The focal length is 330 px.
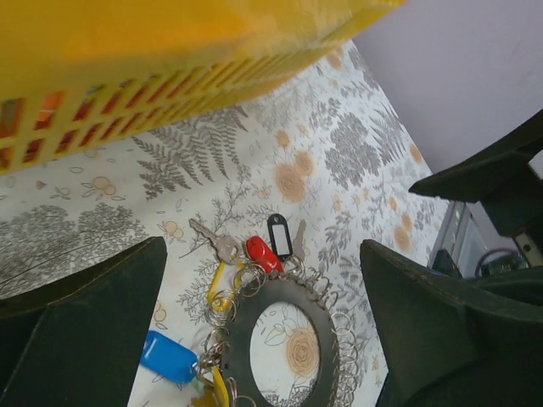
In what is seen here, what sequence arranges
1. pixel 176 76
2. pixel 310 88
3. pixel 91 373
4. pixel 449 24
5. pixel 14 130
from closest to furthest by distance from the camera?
pixel 91 373 < pixel 14 130 < pixel 176 76 < pixel 310 88 < pixel 449 24

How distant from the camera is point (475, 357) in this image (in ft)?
0.224

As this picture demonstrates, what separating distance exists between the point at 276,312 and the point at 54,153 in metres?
0.213

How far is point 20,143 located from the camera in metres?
0.159

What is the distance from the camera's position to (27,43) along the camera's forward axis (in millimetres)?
96

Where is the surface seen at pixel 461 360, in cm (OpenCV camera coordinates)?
(4.4, 3.4, 7.3)

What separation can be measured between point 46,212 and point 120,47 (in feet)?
0.451

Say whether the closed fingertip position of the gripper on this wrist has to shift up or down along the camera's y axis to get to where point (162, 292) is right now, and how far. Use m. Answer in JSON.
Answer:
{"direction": "down", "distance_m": 0.045}

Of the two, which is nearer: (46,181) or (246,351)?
(46,181)

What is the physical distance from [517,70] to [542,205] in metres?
0.401

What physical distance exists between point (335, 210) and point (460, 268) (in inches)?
12.99

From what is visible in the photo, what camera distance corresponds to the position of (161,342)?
8.84 inches

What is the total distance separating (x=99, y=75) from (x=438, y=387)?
0.157 meters

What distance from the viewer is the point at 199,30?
0.468ft

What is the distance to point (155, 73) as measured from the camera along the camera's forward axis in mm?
159

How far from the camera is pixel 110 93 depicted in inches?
6.11

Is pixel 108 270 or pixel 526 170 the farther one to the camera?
pixel 526 170

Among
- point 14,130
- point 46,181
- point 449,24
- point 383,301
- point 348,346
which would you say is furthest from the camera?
point 449,24

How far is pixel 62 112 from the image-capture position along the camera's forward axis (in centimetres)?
15.0

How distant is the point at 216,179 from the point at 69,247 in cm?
13.4

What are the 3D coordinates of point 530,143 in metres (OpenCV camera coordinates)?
(0.196, -0.046, 0.242)

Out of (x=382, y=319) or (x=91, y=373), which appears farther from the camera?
(x=382, y=319)

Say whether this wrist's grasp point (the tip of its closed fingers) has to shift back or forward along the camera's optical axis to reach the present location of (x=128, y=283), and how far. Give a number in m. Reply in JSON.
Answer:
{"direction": "back", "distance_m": 0.038}

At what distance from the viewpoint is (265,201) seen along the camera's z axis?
1.100 ft

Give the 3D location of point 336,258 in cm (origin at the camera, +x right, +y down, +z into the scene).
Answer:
(8.1, 5.8, 37.6)

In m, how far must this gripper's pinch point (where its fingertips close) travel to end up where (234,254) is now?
0.144

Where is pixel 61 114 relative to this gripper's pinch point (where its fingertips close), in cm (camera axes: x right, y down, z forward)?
(-9.2, -6.0, 0.2)
